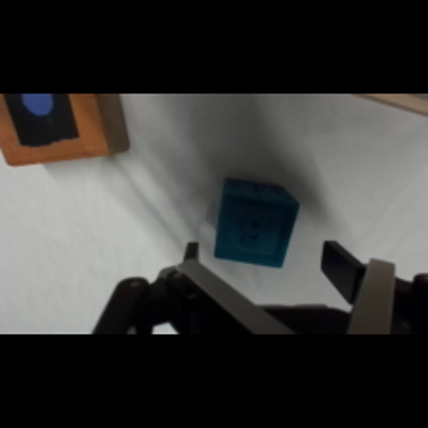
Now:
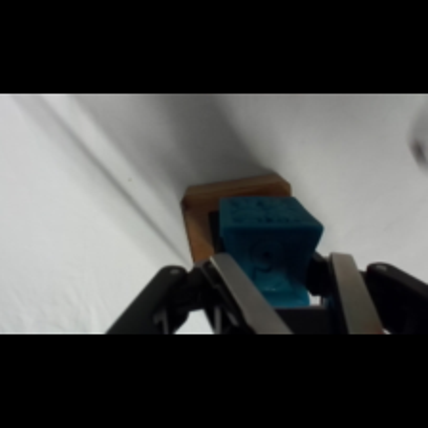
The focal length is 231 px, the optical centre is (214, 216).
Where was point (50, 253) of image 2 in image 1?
out of view
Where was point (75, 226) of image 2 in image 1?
out of view
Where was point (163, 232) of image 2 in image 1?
out of view
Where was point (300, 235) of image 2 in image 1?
moved
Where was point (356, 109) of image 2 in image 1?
out of view
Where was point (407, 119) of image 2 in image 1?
out of view
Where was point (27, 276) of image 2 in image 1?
out of view
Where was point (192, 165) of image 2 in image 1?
out of view
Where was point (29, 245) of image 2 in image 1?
out of view
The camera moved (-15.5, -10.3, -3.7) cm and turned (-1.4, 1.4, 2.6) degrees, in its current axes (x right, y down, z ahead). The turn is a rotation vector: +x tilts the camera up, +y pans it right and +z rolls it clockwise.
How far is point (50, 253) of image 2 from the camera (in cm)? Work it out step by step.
In image 1: out of view, so can't triangulate
Depth by eye ≈ 24.3 cm
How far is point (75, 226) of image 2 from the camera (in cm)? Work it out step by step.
In image 1: out of view, so can't triangulate
Depth by eye ≈ 23.2 cm
